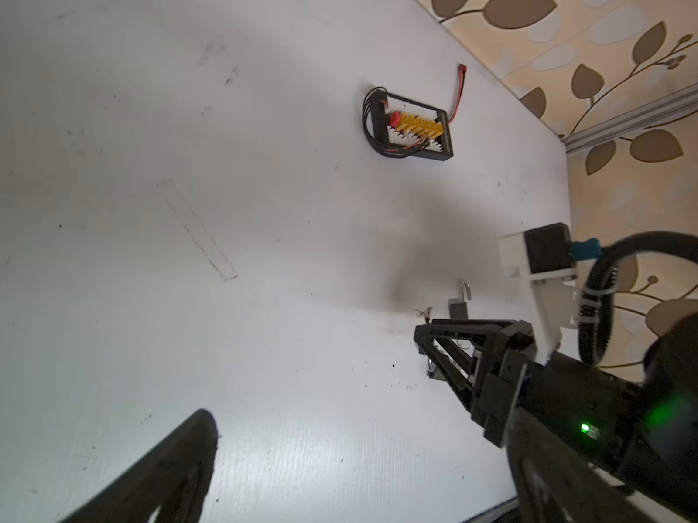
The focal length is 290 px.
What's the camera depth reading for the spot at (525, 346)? The camera is 210 millimeters from the spot at (525, 346).
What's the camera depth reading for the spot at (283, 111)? The camera is 308 millimeters from the spot at (283, 111).
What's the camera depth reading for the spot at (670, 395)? The camera is 125 millimeters from the spot at (670, 395).
